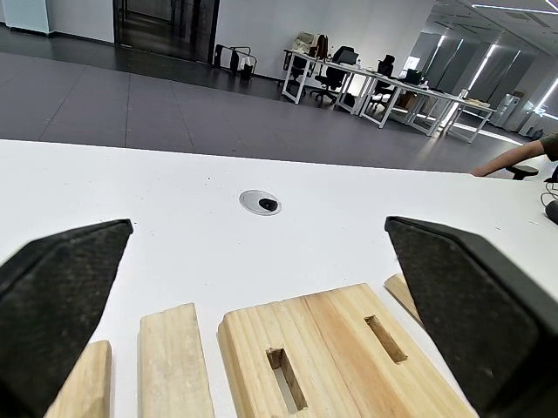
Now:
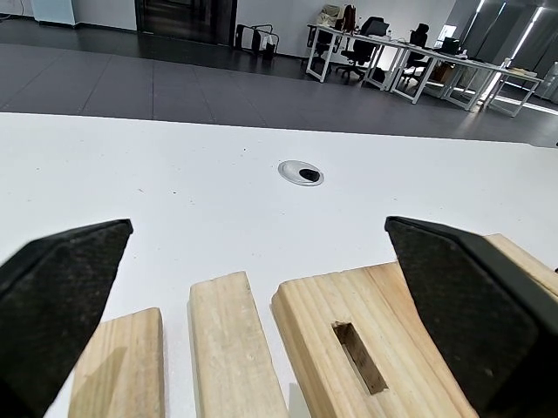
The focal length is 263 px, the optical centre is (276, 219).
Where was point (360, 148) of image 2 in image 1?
[319, 178]
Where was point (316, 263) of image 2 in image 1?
[266, 291]
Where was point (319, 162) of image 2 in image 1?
[278, 192]
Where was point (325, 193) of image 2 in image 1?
[280, 223]
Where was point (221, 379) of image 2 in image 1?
[161, 405]
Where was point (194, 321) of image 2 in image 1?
[141, 352]
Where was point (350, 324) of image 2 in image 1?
[282, 349]
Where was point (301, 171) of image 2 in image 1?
[260, 201]
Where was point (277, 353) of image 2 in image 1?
[219, 378]
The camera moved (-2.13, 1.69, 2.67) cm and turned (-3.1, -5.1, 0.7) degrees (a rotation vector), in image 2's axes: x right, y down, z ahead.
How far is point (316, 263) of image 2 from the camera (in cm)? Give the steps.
Match in image 1: (266, 291)
Lens distortion: small
Corrected for the turn = (266, 291) rotated by (3.1, 5.1, -0.7) degrees = (290, 276)
Parallax in x = 290 − 316 = -26 px
Pixels from centre = 290 − 276 = 14 px
Depth = (focal length × move right − pixels from centre × move ahead) ÷ parallax = (263 × (-2.13) − 14 × 2.67) ÷ (-26) = (-560.19 − 37.38) ÷ (-26) = -597.57 ÷ (-26) = 23.0 cm
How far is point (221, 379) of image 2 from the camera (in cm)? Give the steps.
Match in image 1: (161, 405)
Lens distortion: small
Corrected for the turn = (161, 405) rotated by (3.1, 5.1, -0.7) degrees = (193, 380)
Parallax in x = 193 − 221 = -28 px
Pixels from centre = 193 − 276 = -83 px
Depth = (focal length × move right − pixels from centre × move ahead) ÷ parallax = (263 × (-2.13) − (-83) × 2.67) ÷ (-28) = (-560.19 − (-221.61)) ÷ (-28) = -338.58 ÷ (-28) = 12.1 cm
